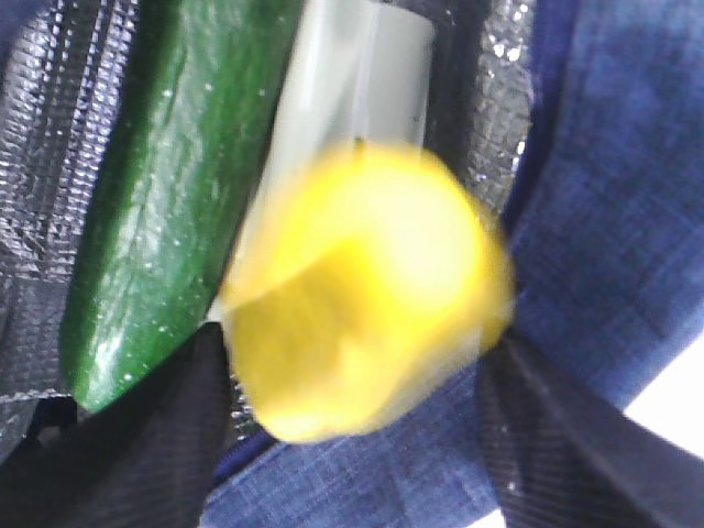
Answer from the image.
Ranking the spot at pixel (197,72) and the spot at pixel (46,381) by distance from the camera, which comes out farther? The spot at pixel (46,381)
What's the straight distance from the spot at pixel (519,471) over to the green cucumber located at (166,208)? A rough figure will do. 113 mm
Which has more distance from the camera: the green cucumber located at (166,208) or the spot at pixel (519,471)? The green cucumber located at (166,208)
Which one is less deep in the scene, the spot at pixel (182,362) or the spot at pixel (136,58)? The spot at pixel (182,362)
